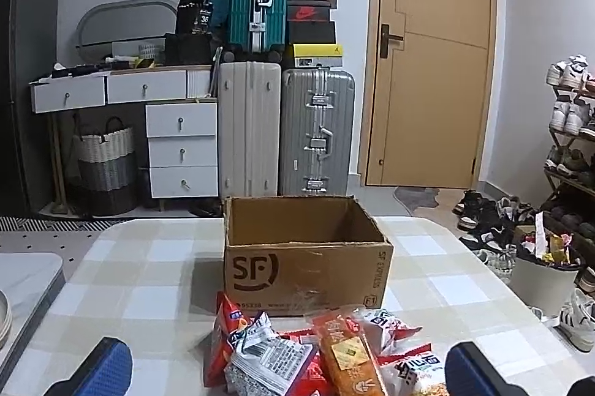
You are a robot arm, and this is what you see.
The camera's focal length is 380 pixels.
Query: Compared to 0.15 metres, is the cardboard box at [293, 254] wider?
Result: yes
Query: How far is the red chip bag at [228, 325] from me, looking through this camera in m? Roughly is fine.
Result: 0.43
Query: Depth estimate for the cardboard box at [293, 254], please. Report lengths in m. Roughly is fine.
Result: 0.49
